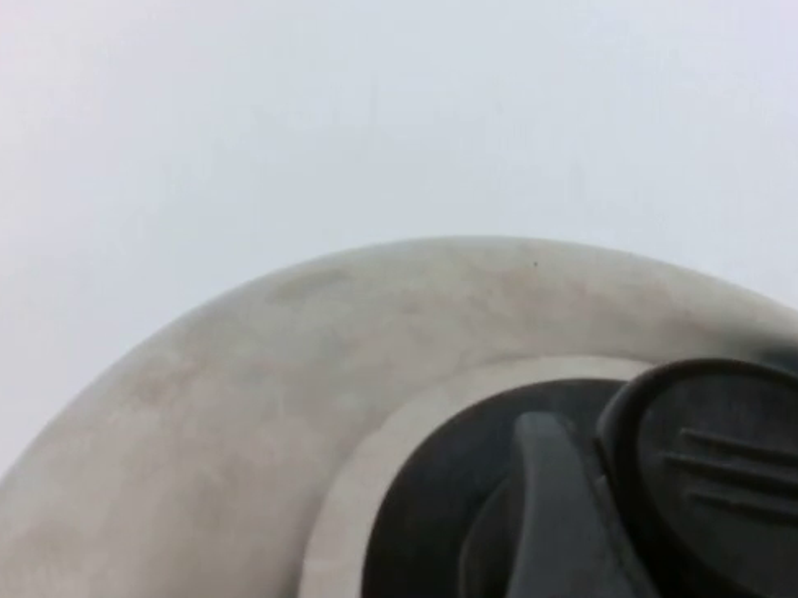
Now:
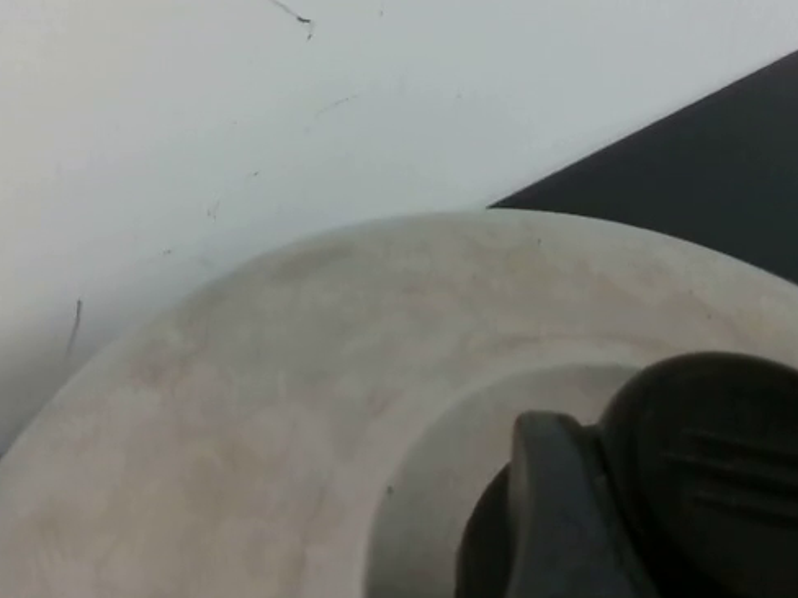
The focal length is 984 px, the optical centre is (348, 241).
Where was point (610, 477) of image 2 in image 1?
on the gripper
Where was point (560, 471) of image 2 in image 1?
on the gripper
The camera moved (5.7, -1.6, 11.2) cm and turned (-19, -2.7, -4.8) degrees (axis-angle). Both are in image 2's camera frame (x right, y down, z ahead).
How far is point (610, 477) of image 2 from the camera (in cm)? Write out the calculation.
Match in image 1: it moves with the camera, so can't triangulate
Depth ≈ 10.2 cm
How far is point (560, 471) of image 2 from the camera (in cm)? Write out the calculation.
Match in image 1: it moves with the camera, so can't triangulate
Depth ≈ 9.5 cm
